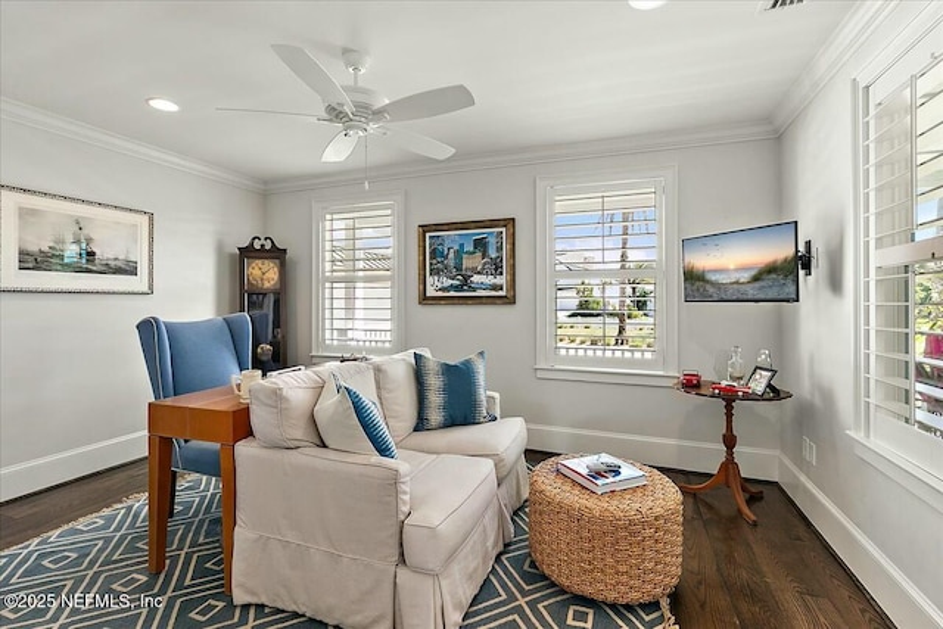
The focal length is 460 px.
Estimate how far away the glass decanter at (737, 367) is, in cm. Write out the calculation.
Edge pixels: (735, 345), (735, 383)
Real span ≈ 24.0 cm
Span in the image = 383 − 345 = 38 px
Distance = focal length × real span ÷ span in the image = 460 × 24.0 ÷ 38 = 290.5 cm
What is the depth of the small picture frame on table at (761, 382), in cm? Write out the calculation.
Edge pixels: (767, 367), (753, 394)
Real span ≈ 17.8 cm
Span in the image = √((767 − 753)² + (394 − 367)²) = 30 px
Distance = focal length × real span ÷ span in the image = 460 × 17.8 ÷ 30 = 272.9 cm
